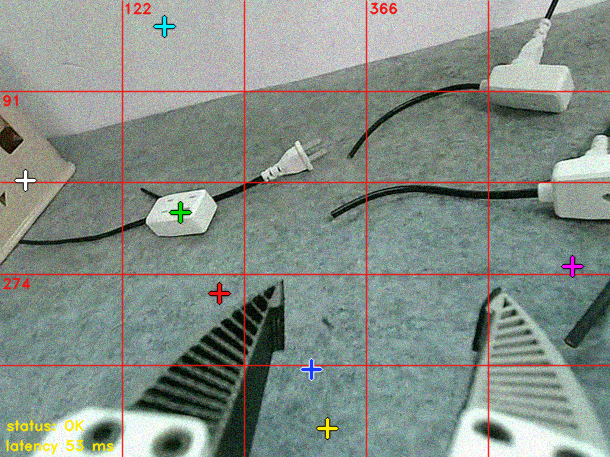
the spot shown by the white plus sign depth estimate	0.394 m
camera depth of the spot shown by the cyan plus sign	0.421 m
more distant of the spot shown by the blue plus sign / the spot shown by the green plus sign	the spot shown by the green plus sign
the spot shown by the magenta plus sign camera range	0.215 m
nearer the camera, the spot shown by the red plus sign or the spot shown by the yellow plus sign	the spot shown by the yellow plus sign
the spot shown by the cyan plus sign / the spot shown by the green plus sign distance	0.230 m
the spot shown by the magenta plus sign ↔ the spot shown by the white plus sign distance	0.427 m
